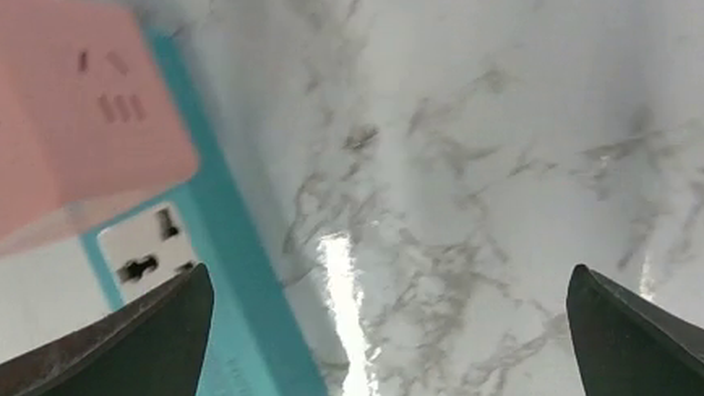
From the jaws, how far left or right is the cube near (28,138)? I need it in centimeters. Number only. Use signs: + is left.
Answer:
8.5
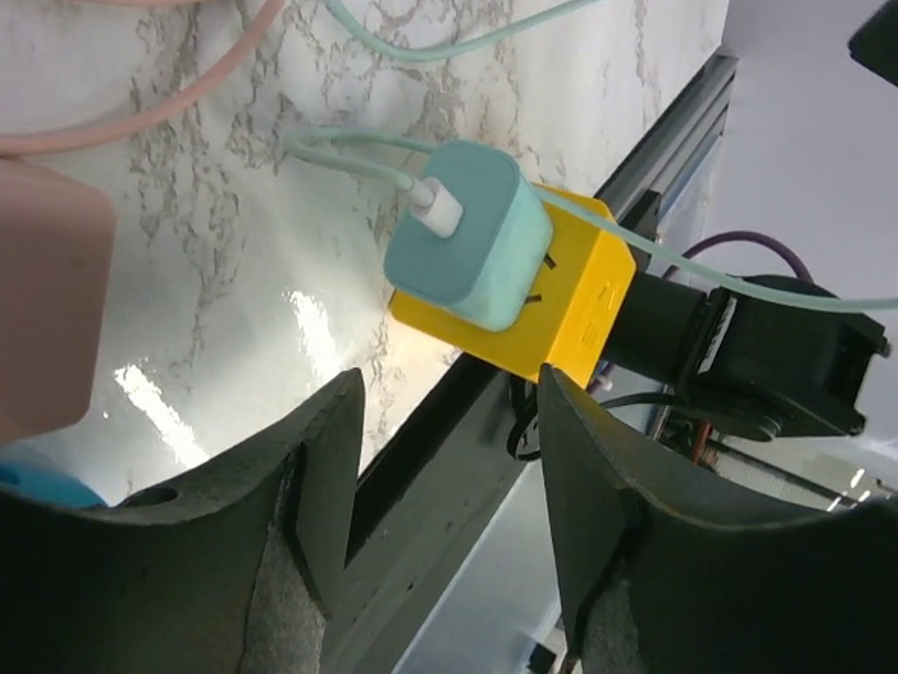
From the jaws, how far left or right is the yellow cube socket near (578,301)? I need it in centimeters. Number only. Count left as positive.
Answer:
-4.0
